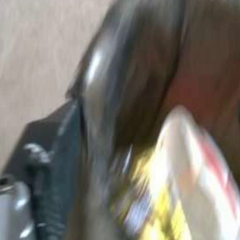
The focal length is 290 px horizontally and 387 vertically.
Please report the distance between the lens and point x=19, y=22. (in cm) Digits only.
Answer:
49
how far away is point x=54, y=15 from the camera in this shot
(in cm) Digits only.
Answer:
52
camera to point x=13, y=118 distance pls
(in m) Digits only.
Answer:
0.42
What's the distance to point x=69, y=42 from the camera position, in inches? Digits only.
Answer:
20
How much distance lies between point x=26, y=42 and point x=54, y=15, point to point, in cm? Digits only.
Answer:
7
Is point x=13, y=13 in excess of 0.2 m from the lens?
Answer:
yes
